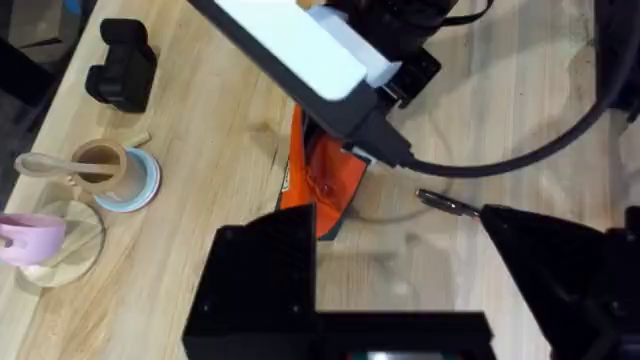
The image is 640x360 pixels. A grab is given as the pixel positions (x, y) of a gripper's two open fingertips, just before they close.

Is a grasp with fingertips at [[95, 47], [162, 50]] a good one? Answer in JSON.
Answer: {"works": true}

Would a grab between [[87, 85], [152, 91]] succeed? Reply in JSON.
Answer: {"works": true}

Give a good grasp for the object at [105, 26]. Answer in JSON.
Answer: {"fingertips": [[96, 55], [157, 54]]}

